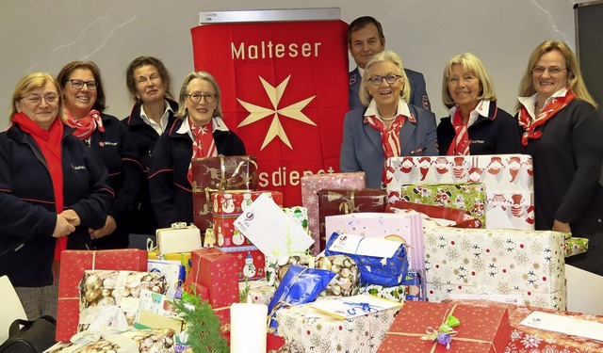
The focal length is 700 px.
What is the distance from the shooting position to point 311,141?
13.3ft

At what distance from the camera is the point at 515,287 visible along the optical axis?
6.43 feet

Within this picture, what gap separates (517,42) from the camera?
17.0 ft

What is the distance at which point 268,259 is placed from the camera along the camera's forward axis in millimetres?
2152

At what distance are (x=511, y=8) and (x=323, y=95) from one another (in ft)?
6.50

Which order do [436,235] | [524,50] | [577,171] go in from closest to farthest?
[436,235] < [577,171] < [524,50]

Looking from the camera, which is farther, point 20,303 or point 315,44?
point 315,44

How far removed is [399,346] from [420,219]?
2.00ft

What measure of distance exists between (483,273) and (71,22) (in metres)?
4.30

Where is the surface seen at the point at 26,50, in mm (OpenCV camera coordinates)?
(-2107, -968, 5340)

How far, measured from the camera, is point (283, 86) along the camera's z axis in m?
4.06

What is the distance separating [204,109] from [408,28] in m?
2.34

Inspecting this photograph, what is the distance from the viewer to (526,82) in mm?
3697

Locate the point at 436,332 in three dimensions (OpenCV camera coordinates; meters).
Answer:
(0.30, 0.35, 1.57)

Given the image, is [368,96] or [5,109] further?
[5,109]

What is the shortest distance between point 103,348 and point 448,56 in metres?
4.20

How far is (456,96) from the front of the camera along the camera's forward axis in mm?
3541

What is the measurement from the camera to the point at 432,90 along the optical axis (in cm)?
530

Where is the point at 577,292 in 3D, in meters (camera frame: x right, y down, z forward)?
(0.94, 0.40, 2.38)

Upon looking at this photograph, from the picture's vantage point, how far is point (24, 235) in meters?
3.00

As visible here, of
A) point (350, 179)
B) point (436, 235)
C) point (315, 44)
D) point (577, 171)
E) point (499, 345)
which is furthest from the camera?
point (315, 44)

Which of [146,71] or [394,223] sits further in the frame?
[146,71]

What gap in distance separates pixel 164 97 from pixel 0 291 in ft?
5.42
